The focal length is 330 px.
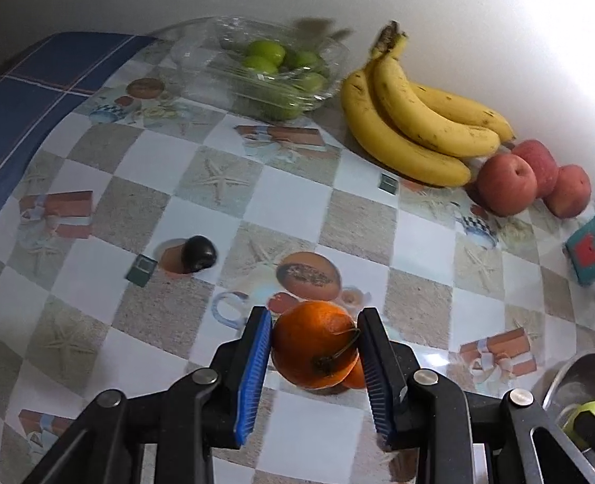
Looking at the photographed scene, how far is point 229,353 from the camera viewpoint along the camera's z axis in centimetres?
9.1

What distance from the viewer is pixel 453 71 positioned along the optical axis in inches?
13.35

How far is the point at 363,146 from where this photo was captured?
0.322 meters

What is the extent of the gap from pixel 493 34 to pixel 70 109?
1.745ft

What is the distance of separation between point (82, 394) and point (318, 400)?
0.177m

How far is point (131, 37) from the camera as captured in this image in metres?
0.390

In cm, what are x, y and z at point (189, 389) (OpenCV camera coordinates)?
(-2.7, 3.7, 7.1)

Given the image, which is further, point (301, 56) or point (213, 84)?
point (301, 56)

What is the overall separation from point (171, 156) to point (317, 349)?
24.6 centimetres

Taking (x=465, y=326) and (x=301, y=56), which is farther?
(x=301, y=56)

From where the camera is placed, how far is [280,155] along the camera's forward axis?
1.013 feet

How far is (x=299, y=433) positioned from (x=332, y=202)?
197mm

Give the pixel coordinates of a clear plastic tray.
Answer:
(305,100)

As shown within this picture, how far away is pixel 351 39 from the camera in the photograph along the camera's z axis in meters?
0.355

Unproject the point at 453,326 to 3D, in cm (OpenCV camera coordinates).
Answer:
(13.7, 7.6, 25.6)

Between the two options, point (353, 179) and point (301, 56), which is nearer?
point (353, 179)

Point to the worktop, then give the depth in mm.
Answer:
[284,196], 287 mm

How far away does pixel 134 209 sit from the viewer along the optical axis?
0.256m

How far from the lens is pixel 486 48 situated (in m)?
0.303
